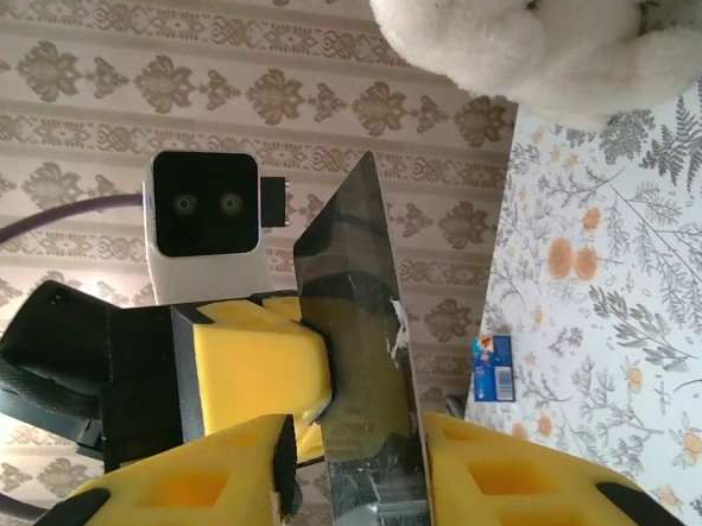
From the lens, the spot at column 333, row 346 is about 10.9 cm away.
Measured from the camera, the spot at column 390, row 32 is 31.4 cm away.
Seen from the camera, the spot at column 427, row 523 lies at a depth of 7.3 cm.
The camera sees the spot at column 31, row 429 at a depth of 65.1 cm.
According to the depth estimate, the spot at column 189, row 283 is 19.0 cm from the camera.
